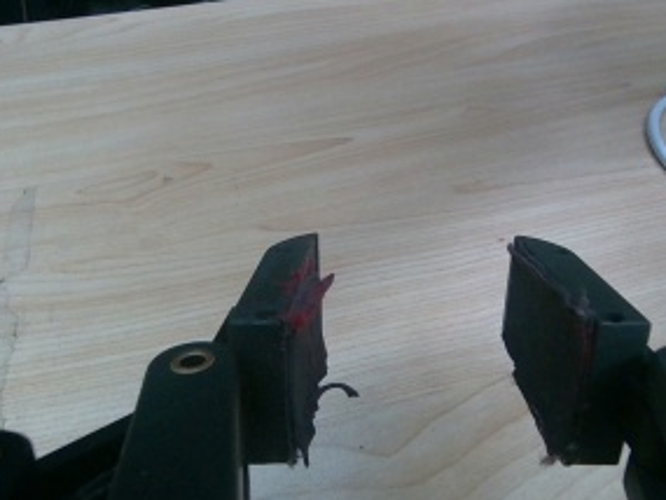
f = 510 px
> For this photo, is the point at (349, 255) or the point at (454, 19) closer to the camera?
The point at (349, 255).
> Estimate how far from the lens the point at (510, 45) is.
~33.0 centimetres.
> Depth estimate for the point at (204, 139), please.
~26.9 centimetres.
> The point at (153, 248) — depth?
~21.8 centimetres.
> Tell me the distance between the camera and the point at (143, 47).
~33.9 centimetres.
